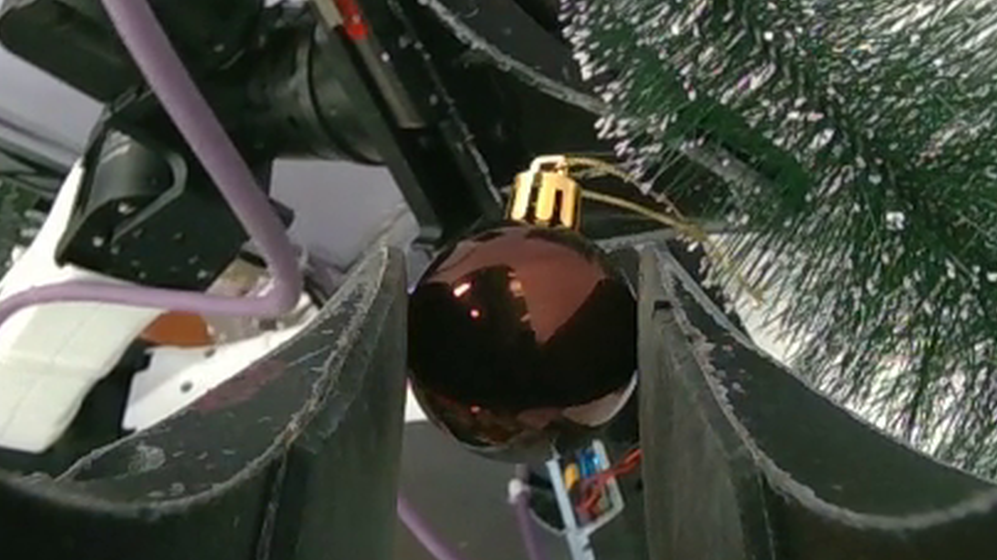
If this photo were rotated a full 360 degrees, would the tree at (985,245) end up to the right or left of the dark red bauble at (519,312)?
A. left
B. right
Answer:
B
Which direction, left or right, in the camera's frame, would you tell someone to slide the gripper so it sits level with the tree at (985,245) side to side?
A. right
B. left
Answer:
A
